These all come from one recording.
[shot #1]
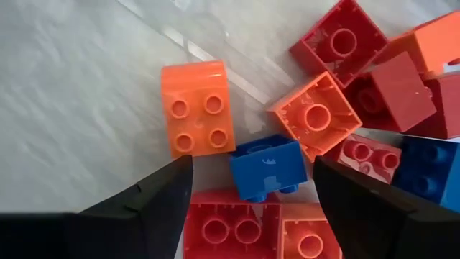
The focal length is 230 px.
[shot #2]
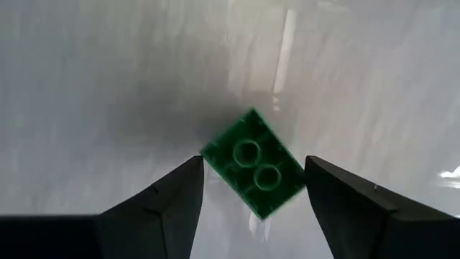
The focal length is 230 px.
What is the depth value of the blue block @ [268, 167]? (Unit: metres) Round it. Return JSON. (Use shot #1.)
{"estimate_m": 0.10}

